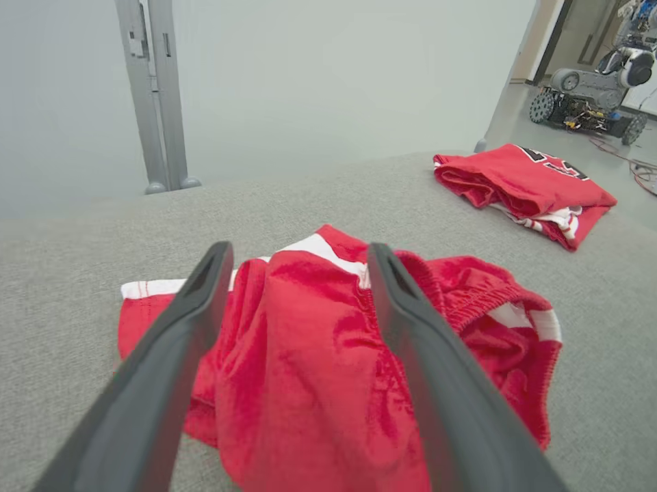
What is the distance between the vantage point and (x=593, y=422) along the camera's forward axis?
0.224 metres

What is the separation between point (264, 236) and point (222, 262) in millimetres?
217

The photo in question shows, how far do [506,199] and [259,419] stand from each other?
376 millimetres

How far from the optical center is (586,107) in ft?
7.072

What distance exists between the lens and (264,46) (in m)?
0.596

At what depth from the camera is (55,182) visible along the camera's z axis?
528 mm

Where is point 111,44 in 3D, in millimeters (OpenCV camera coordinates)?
(-338, -317, 465)

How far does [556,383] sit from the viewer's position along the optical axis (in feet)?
0.782

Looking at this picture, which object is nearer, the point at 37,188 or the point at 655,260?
the point at 655,260

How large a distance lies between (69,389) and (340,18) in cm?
73.6

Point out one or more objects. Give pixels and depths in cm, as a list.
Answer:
- garment (315, 370): 14.6 cm
- jersey (524, 178): 42.2 cm

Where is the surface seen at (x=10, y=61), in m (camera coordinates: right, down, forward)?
(-0.460, -0.269, 0.406)

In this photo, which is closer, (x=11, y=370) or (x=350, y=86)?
(x=11, y=370)

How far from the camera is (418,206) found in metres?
0.400

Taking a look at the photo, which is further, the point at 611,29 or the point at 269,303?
the point at 611,29

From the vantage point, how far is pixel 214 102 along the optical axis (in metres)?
0.604

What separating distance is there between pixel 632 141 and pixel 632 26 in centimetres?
66.6

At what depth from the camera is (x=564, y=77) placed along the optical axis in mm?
2064
